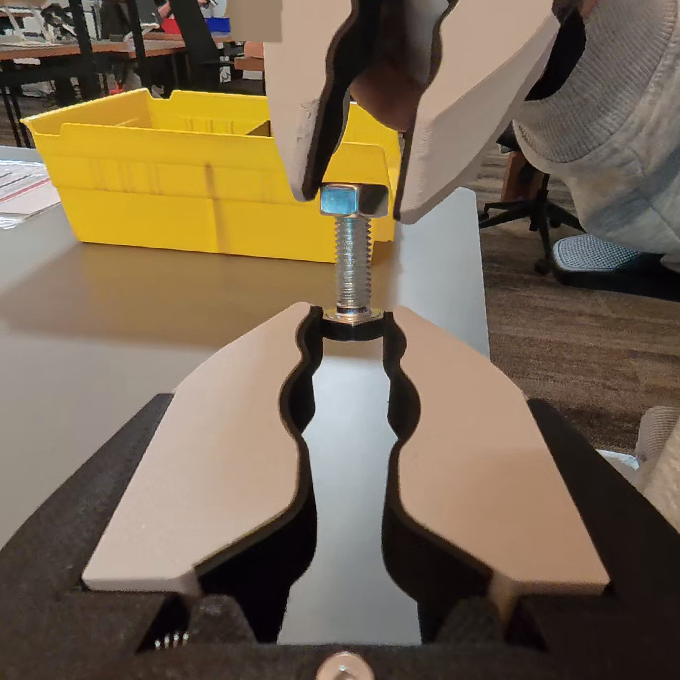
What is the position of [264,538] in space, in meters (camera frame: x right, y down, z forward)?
(-0.010, 0.028, 0.069)

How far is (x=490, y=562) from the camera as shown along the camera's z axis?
0.064 m

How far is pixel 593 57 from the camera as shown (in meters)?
0.217

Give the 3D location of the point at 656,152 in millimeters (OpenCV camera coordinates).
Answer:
(151, -87, 233)

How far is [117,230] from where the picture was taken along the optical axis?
1.460 ft

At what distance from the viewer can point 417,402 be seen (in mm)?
92

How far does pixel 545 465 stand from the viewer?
0.257 feet

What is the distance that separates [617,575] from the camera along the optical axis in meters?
0.062

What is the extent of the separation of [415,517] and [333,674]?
2.4 centimetres

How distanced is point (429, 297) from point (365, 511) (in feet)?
0.698

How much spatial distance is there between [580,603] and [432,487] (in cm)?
2.4

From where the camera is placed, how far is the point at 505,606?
0.062m

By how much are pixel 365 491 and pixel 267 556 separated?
0.168 metres

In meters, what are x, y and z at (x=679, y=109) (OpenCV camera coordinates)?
(0.154, -0.103, 0.222)

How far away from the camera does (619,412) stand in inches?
53.50

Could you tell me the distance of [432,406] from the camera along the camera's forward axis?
0.091m
